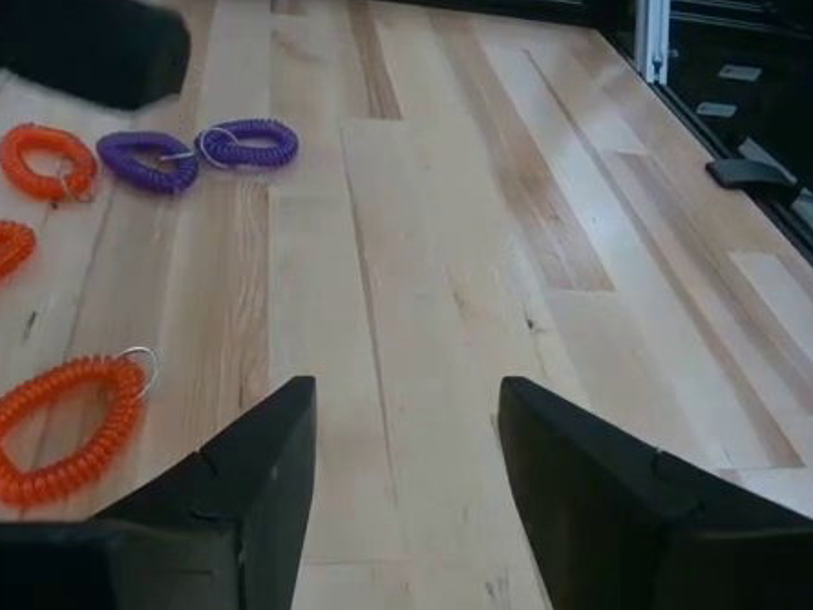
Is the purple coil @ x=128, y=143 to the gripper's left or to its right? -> left
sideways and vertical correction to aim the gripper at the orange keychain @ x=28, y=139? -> 186 mm left / 31 mm up
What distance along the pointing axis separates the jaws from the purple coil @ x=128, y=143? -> around 237 mm
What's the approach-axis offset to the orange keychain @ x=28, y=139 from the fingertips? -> around 224 mm
